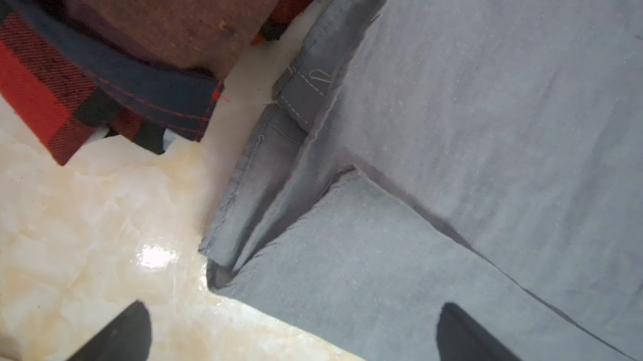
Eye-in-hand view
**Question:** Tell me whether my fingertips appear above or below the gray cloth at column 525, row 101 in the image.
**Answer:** below

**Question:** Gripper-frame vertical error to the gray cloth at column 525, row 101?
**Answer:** 3.1 centimeters up

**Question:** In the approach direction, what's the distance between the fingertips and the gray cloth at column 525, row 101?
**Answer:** 11.3 centimeters

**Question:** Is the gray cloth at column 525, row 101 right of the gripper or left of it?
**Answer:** right

